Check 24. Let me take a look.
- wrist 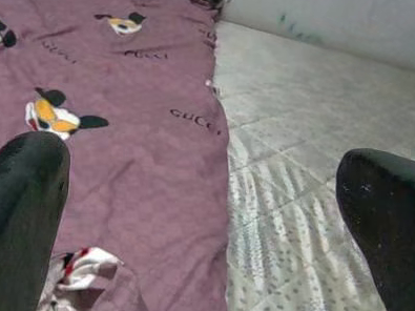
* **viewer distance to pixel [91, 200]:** 525 millimetres.
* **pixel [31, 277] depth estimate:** 79 millimetres.
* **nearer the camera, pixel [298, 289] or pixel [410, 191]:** Pixel [410, 191].
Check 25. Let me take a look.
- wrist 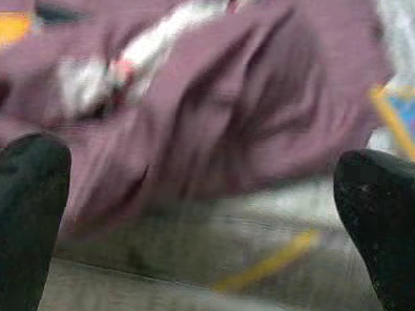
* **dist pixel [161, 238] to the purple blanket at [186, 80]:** 124 millimetres.
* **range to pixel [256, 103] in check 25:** 308 millimetres.
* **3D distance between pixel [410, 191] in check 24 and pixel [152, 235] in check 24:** 444 millimetres.
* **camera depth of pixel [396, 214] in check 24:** 82 millimetres.
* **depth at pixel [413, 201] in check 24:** 77 millimetres.
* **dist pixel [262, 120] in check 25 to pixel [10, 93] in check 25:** 192 millimetres.
